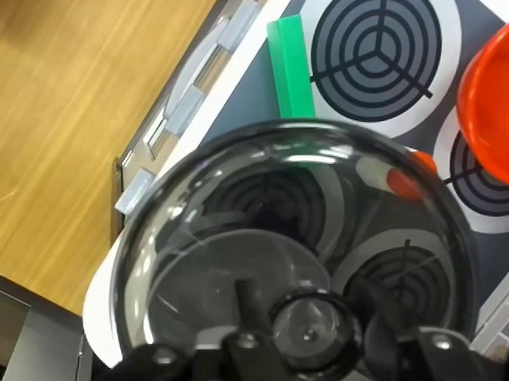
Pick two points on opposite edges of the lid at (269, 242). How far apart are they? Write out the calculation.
Physical size ≈ 11.4 cm
Endpoints: (130, 219), (474, 277)
Size in the image = √((474 − 130)² + (277 − 219)²) = 349 px
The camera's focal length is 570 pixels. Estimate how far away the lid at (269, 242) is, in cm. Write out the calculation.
Distance from the camera = focal length × physical size / size in the image = 570 × 11.4 / 349 = 18.6 cm
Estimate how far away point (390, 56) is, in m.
0.375
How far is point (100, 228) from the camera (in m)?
0.928
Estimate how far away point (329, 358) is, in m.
0.173
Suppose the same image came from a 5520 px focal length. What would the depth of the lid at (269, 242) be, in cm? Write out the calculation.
Distance from the camera = focal length × physical size / size in the image = 5520 × 11.4 / 349 = 180.3 cm
